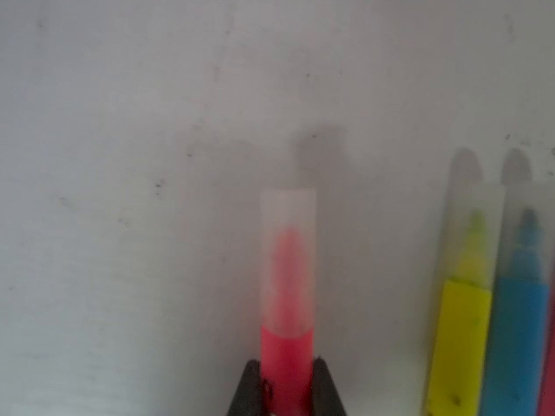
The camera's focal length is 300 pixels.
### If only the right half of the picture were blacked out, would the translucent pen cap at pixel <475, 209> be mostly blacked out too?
yes

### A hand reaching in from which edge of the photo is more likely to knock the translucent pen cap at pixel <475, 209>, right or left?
right

